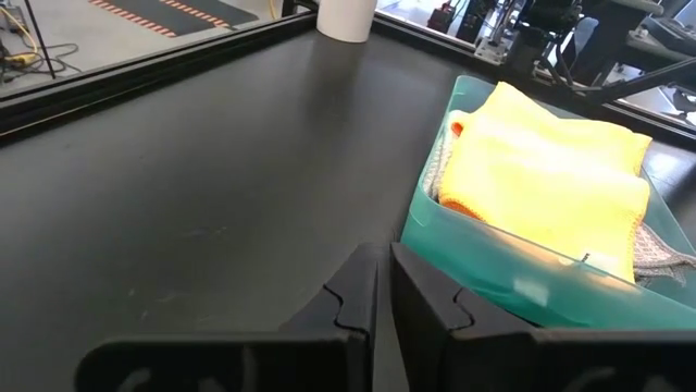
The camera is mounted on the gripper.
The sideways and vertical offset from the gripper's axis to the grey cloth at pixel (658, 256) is 0.199m to the right and 0.062m down.
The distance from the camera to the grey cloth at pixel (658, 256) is 0.238m.
